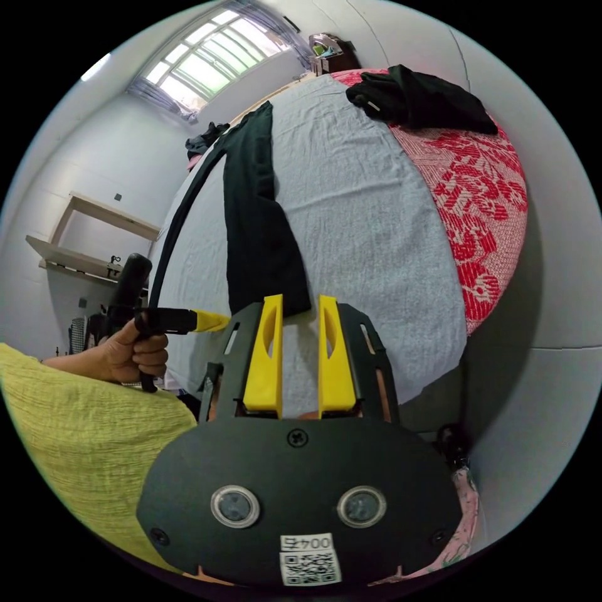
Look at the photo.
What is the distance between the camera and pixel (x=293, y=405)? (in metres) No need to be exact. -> Measured from the camera, pixel (x=293, y=405) is 0.19 m away.
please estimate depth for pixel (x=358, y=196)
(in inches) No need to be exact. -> Looking through the camera, pixel (x=358, y=196) is about 8 in away.
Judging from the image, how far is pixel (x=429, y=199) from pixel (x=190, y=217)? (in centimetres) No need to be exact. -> The 3D distance between pixel (x=429, y=199) and pixel (x=190, y=217) comes to 68 cm.
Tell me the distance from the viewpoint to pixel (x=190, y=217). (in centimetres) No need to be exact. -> The range from the camera to pixel (x=190, y=217) is 50 cm.
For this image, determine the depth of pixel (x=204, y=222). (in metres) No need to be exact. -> The z-distance from the camera to pixel (x=204, y=222) is 0.42 m.
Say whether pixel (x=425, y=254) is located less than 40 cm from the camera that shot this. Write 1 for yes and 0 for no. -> 1
